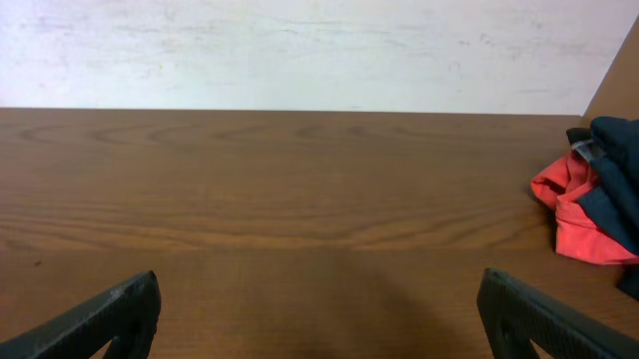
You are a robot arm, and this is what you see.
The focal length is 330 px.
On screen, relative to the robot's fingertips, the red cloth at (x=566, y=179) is higher.
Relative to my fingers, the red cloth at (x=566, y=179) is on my right.
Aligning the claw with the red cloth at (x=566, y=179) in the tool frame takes 28.0 cm to the right and 8.1 cm down.
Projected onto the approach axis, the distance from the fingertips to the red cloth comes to 25.9 cm.
